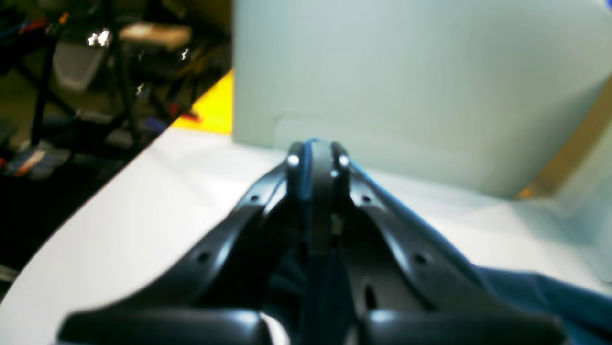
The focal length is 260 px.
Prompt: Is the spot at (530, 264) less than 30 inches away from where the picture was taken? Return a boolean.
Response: True

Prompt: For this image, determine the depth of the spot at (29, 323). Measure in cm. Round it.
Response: It's 30 centimetres away.

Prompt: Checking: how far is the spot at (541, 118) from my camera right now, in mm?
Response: About 554 millimetres.

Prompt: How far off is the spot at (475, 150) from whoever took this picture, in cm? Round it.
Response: Close to 62 centimetres.

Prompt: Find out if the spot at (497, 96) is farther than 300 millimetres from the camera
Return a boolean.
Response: True

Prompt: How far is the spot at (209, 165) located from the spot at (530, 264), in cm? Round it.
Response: roughly 71 centimetres

